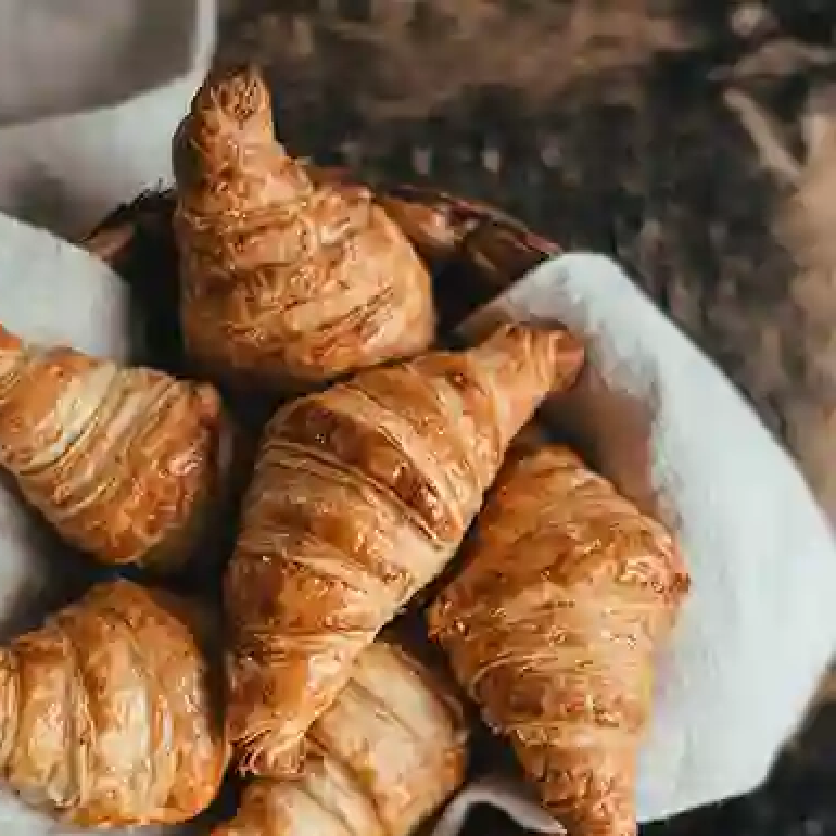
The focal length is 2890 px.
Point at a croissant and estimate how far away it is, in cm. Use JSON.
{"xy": [363, 522], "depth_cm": 74.2}
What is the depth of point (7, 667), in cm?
74.7
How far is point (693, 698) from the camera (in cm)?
78.4
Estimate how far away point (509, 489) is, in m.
0.78
